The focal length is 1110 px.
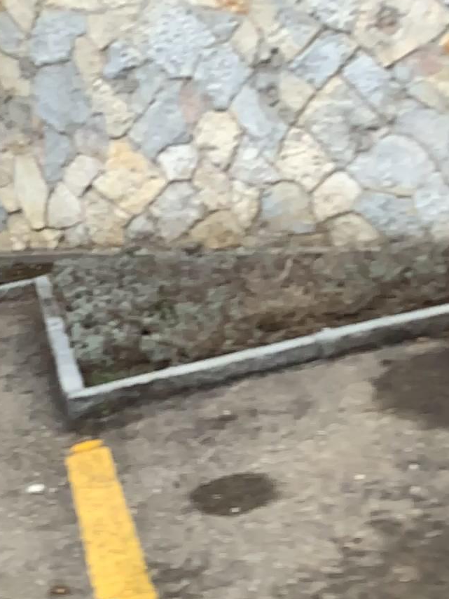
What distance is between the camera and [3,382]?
476 centimetres

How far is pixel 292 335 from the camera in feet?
15.1

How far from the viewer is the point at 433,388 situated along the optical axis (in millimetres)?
3858

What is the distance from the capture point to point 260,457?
11.6ft

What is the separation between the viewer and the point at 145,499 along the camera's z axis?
11.1 ft

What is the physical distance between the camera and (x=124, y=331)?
458 cm

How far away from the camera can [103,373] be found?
14.7 feet

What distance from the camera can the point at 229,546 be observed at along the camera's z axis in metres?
3.02
